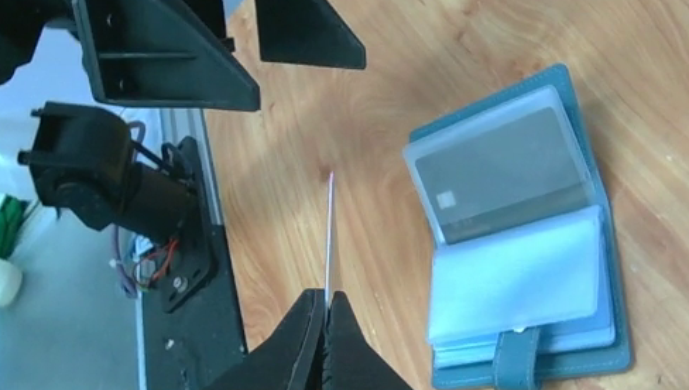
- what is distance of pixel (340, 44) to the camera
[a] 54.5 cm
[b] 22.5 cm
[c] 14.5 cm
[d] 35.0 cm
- [d]
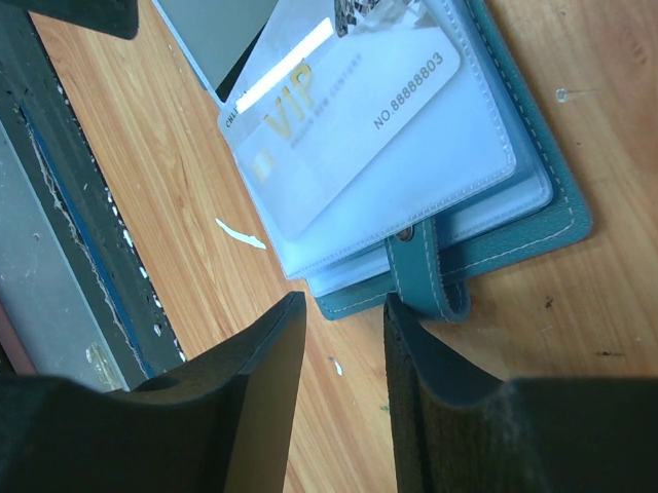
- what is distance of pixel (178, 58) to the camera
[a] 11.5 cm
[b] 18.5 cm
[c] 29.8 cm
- [b]
